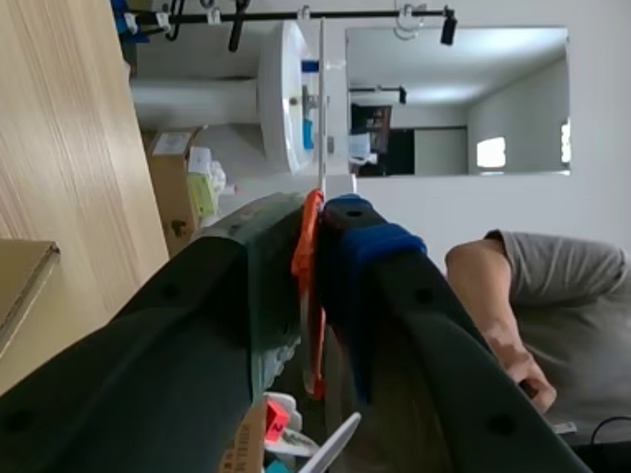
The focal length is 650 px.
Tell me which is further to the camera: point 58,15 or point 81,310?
point 81,310

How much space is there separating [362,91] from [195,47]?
71.6 centimetres

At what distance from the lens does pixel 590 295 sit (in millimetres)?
1042

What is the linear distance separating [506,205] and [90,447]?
2544 millimetres

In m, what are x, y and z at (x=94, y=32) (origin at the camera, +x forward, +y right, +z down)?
(0.464, -0.155, -0.145)

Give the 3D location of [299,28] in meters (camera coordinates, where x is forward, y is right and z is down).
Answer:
(2.458, -0.059, -0.798)

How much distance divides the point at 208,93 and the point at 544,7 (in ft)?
4.293

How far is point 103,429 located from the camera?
6.9 cm

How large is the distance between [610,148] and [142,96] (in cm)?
175.3

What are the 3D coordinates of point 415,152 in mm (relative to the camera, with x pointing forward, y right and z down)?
(2675, 420, -351)

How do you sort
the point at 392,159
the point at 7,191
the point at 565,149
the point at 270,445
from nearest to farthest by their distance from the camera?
the point at 7,191
the point at 270,445
the point at 565,149
the point at 392,159

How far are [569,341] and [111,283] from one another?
80.0 cm

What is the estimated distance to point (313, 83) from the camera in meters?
2.452

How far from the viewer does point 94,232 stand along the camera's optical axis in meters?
0.464

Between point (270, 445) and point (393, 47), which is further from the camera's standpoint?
point (393, 47)

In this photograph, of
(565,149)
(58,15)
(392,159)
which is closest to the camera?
(58,15)

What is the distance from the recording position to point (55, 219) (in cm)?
40.5

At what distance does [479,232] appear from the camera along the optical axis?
250.7cm

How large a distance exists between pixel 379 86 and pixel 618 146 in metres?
1.018

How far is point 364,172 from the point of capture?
256.4cm

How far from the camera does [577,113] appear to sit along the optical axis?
241.3 centimetres

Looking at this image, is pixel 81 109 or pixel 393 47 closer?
pixel 81 109

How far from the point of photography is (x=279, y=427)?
0.744 meters
